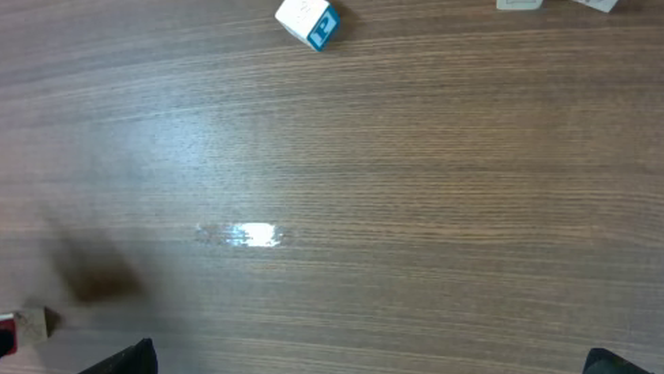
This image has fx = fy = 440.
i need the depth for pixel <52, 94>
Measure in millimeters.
423 mm
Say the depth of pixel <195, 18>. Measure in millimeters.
385 mm
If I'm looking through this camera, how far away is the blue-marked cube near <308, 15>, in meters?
0.323 m
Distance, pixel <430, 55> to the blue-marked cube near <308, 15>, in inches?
3.7 in
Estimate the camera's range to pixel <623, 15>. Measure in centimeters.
28.9 cm
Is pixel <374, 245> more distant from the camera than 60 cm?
Nope
